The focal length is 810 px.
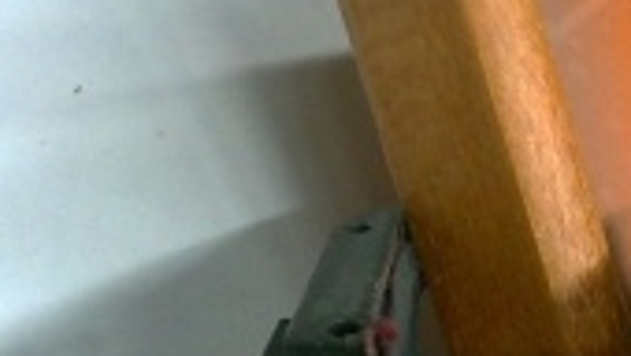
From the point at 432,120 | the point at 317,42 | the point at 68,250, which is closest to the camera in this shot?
the point at 432,120

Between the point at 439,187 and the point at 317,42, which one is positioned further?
the point at 317,42

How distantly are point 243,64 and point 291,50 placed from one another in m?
0.011

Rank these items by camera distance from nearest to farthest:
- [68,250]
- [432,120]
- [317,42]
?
[432,120] < [68,250] < [317,42]

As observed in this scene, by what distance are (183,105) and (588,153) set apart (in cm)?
6.4

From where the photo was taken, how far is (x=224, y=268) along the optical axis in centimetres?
12.0

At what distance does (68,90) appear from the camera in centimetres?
12.1

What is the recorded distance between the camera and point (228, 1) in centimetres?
14.4

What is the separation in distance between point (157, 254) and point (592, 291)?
61 mm

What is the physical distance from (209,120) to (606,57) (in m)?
0.061

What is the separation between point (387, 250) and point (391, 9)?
2.6 centimetres

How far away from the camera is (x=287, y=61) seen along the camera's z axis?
145 millimetres

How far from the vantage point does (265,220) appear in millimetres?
127

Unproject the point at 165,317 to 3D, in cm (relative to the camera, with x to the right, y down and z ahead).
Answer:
(-1.9, 1.9, 11.2)

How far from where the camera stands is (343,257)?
8.5 cm

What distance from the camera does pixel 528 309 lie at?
8.2cm

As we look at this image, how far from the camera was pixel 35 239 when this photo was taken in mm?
108

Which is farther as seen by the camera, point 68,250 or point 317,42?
point 317,42

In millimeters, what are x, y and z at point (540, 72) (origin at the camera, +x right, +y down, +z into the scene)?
(23, -11, 81)

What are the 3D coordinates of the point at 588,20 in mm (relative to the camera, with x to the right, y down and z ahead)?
(35, -20, 101)

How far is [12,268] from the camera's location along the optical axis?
0.105 meters

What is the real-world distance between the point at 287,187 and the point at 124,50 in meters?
0.031
